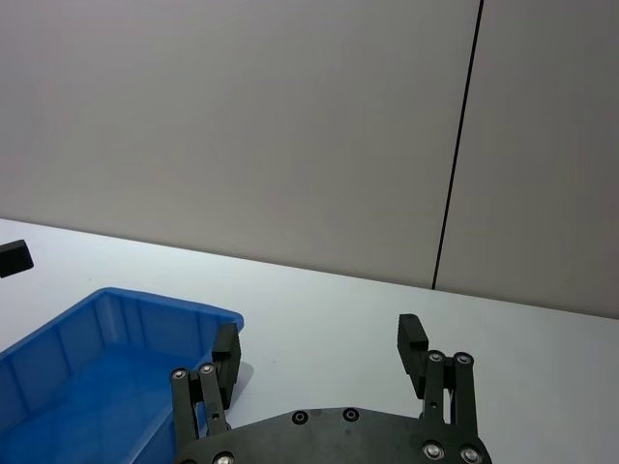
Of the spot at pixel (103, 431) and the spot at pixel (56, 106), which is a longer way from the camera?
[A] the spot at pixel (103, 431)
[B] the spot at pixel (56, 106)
B
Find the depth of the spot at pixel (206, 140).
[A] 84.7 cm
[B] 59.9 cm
B
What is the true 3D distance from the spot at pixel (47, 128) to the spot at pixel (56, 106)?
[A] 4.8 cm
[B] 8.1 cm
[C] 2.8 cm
A
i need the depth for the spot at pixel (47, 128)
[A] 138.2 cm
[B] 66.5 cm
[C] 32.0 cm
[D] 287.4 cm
B
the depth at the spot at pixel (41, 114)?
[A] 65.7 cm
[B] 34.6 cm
A
